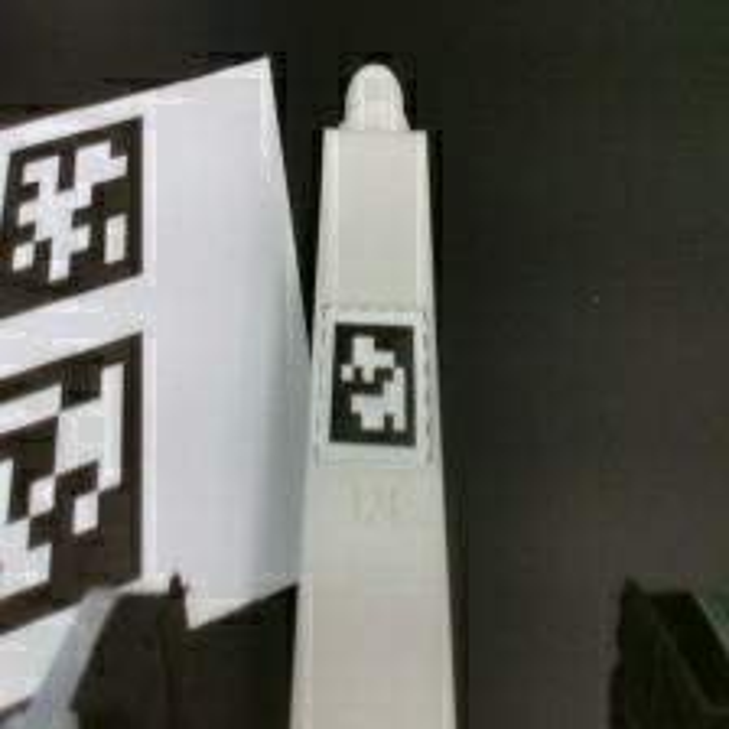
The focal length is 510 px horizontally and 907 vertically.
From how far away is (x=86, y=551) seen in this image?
138 millimetres

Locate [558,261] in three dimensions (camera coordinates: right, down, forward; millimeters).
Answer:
(64, -19, 176)

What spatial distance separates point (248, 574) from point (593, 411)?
104 millimetres

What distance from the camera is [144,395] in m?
0.156

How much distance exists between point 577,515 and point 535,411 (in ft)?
0.069

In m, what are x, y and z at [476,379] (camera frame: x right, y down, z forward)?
(0.033, 0.004, 0.159)

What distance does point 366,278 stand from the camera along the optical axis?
5.28 inches

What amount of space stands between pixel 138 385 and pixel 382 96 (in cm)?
9.2

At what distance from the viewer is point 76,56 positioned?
215 millimetres

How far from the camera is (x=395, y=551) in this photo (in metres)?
0.107

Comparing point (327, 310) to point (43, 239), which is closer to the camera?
point (327, 310)

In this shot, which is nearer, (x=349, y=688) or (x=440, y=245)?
(x=349, y=688)

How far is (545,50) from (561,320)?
0.085 metres

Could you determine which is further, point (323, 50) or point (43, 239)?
point (323, 50)

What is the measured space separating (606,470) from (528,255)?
0.050m

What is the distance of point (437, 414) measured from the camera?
4.68 inches

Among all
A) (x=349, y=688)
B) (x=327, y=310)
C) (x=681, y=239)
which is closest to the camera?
(x=349, y=688)

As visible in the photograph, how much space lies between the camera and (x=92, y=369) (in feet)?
0.523

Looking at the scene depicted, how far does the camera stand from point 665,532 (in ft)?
0.464

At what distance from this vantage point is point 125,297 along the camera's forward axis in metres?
0.169

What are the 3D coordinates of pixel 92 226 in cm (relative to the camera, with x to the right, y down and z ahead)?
(-9.7, -2.6, 18.1)

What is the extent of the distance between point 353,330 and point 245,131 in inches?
3.74

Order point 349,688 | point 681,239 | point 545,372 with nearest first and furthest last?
point 349,688 → point 545,372 → point 681,239
